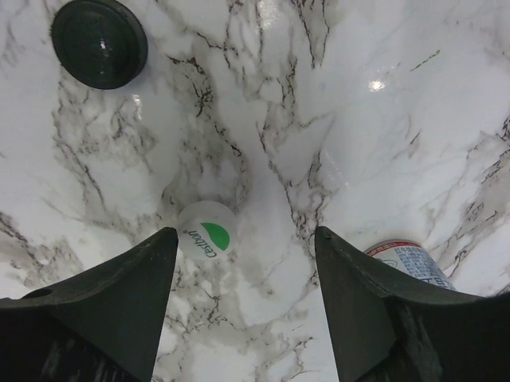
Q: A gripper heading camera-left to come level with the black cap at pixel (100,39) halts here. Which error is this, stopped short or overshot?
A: Stopped short
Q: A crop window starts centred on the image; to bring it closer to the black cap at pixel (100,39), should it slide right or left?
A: Left
